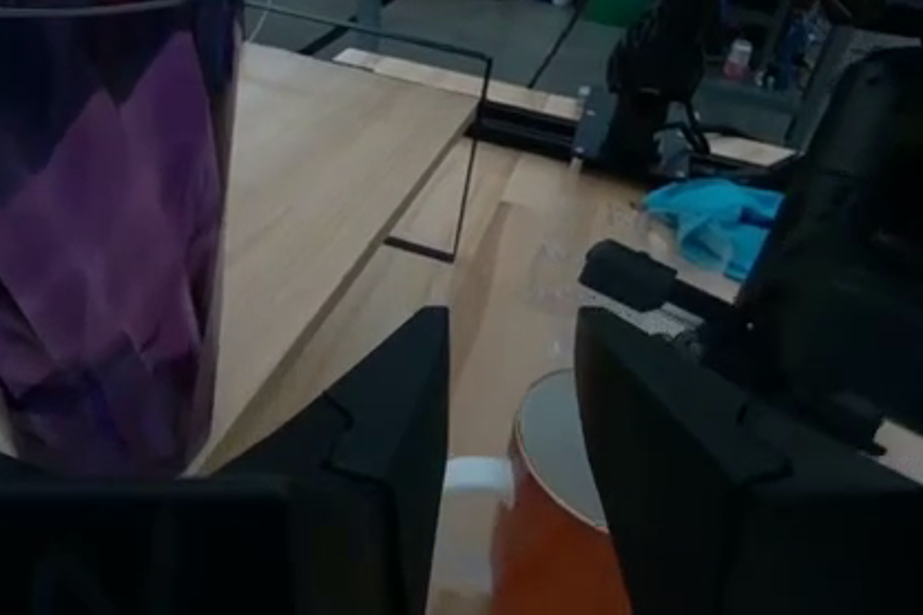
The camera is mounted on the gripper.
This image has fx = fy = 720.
* **horizontal and vertical gripper correction for the tumbler @ (27, 32):** 95 mm to the left, 43 mm up
* **forward gap from fingertips along the approach axis to the tumbler @ (27, 32):** 47 mm
